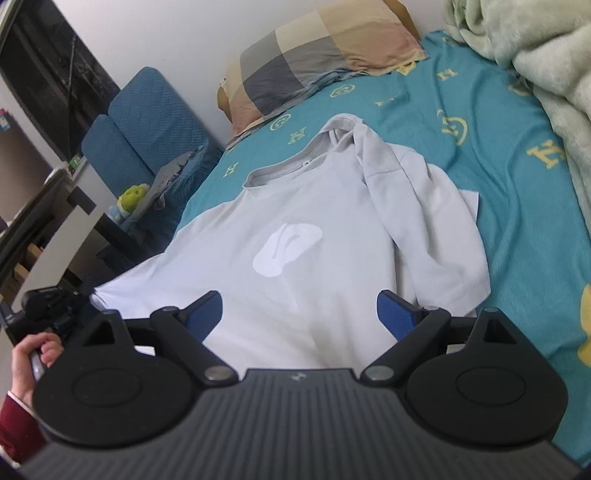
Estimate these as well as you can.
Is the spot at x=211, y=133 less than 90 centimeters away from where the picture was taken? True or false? False.
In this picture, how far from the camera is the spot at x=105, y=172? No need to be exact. Around 123 centimeters.
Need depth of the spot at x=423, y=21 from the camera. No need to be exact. Around 80 centimeters.
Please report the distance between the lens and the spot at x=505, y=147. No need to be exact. Around 26 centimeters.
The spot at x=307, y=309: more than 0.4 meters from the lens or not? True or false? False.
